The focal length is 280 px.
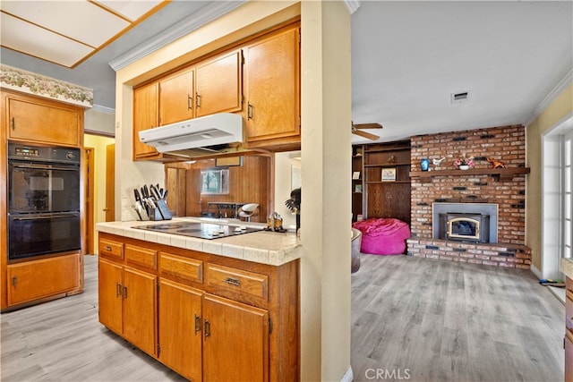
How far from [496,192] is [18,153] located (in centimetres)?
704

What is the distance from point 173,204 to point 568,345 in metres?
3.31

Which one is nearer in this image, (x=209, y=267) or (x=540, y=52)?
(x=209, y=267)

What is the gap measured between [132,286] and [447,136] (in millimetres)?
5872

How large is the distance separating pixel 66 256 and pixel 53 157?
1135 millimetres

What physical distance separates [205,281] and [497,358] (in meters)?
2.24

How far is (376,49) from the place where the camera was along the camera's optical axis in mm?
2402

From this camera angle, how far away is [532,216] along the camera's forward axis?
454 centimetres

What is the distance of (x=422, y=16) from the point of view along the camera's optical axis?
1947 millimetres

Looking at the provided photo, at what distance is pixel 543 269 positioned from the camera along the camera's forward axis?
3945 millimetres

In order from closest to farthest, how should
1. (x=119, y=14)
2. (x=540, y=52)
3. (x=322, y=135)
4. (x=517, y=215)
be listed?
(x=322, y=135) → (x=119, y=14) → (x=540, y=52) → (x=517, y=215)

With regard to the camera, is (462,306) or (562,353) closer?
(562,353)

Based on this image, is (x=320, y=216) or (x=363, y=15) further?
(x=363, y=15)

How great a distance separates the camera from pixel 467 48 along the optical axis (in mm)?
2371

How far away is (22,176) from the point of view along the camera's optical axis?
2.88 metres

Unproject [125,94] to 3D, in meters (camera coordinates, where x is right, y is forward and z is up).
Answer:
(-1.57, 2.70, 0.94)

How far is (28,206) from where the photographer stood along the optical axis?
115 inches

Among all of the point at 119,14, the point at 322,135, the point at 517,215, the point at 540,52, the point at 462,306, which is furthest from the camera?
the point at 517,215

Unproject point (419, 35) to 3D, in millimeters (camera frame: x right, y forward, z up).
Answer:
(1047, 2178, 1226)

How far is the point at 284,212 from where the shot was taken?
8.86 feet

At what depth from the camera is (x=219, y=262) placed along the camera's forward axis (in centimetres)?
155

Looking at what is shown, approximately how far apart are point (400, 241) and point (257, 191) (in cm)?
413

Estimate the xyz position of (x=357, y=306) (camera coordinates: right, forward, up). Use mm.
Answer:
(771, 2996, -1251)
